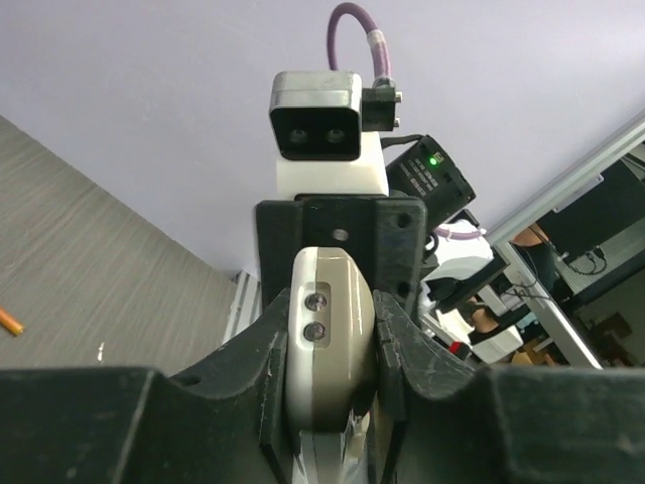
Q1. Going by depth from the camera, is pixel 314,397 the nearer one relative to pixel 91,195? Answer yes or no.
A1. yes

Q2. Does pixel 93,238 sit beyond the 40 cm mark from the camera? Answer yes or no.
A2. yes

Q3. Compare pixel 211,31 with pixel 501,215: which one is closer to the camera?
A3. Pixel 211,31.

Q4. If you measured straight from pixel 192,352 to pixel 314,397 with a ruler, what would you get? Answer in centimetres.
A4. approx 60.0 cm

